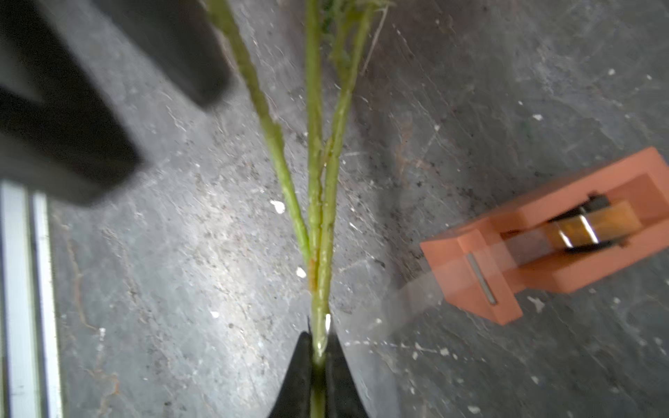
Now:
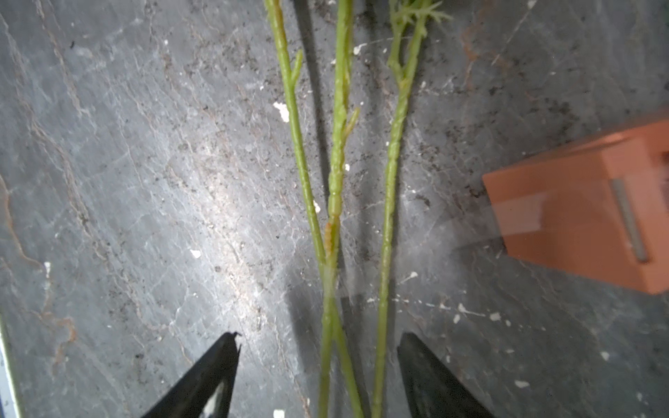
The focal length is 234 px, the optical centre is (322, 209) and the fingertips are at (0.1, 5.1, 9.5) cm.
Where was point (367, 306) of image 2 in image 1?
[345, 349]
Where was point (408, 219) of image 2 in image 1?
[370, 278]
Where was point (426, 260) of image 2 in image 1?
[387, 309]
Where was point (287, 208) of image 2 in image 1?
[282, 275]
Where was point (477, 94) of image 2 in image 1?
[409, 186]
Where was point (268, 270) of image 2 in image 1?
[269, 324]
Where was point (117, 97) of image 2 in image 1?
[163, 203]
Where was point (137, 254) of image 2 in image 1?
[171, 318]
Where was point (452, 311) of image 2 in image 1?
[410, 349]
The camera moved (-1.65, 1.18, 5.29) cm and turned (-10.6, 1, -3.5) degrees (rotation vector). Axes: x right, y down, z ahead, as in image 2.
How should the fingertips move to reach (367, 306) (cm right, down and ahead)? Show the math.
In image 1: (345, 349)
Lens distortion: small
With the camera's turn undone = (345, 349) rotated by (10.6, -1, 3.5) degrees = (332, 296)
Disparity in x = 332 − 367 = -35 px
Pixels from centre = 332 − 322 = 10 px
Depth = (focal length × move right − pixels from centre × move ahead) / disparity = (234 × (-1.65) − 10 × 5.29) / (-35) = (-386.1 − 52.9) / (-35) = -439 / (-35) = 12.5 cm
Right of the camera ≈ 2.4 cm
Down from the camera ≈ 4.8 cm
Offset = (right, down, depth) − fingertips = (2.4, 4.8, 12.5) − (0.1, 5.1, 9.5) = (2.3, -0.3, 3.0) cm
Between the fingers? no
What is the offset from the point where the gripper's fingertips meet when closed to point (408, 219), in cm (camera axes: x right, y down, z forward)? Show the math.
In image 1: (370, 278)
Lens distortion: small
With the camera's turn undone = (370, 278) rotated by (10.6, -1, 3.5) degrees = (361, 235)
Disparity in x = 361 − 408 = -47 px
Pixels from centre = 361 − 322 = 39 px
Depth = (focal length × move right − pixels from centre × move ahead) / disparity = (234 × (-1.65) − 39 × 5.29) / (-47) = (-386.1 − 206.31) / (-47) = -592.41 / (-47) = 12.6 cm
Right of the camera = (x − centre x) × depth / focal length = (408 − 322) × 12.6 / 234 = 4.6 cm
Down from the camera = (y − centre y) × depth / focal length = (219 − 209) × 12.6 / 234 = 0.5 cm
Offset = (right, down, depth) − fingertips = (4.6, 0.5, 12.6) − (0.1, 5.1, 9.5) = (4.5, -4.6, 3.1) cm
Between the fingers? no
